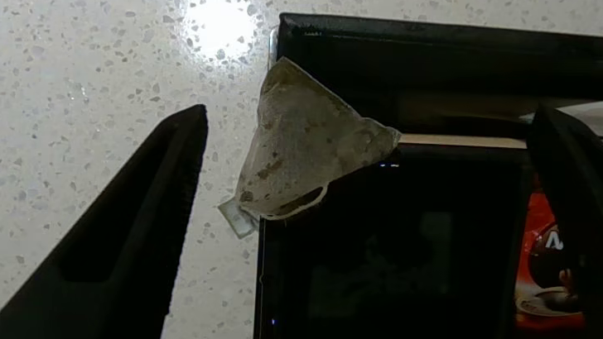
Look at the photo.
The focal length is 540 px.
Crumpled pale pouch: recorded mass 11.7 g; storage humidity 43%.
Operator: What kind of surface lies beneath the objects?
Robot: A pale, speckled, glossy surface.
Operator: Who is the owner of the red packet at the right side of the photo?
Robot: The photo does not indicate the owner.
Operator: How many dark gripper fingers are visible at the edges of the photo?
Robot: Two dark gripper fingers are visible.
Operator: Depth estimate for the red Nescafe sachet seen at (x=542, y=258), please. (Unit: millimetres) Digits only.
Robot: 204
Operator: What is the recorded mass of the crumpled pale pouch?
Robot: 11.7 g.
